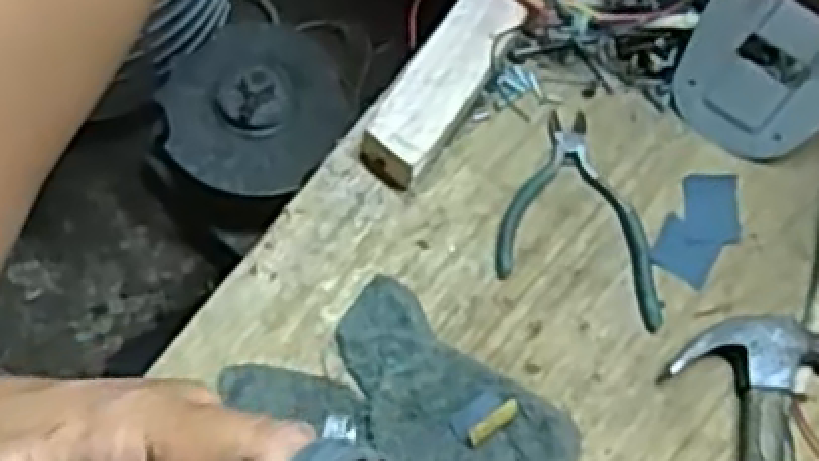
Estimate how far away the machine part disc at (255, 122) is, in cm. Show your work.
Edge pixels: (158, 107), (355, 108)
Real size across the line of sight ≈ 15.9 cm
Size in pixels = √((355 - 158)² + (108 - 107)²) = 197 px
Focal length ≈ 1150 px
Distance from the camera = focal length · real size / size in pixels = 1150 · 15.9 / 197 = 92.8 cm
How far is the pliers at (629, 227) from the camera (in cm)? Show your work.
Edge pixels: (494, 242), (663, 304)
Real size across the line of sight ≈ 10.6 cm
Size in pixels = √((663 - 494)² + (304 - 242)²) = 180 px
Distance from the camera = focal length · real size / size in pixels = 1150 · 10.6 / 180 = 67.7 cm
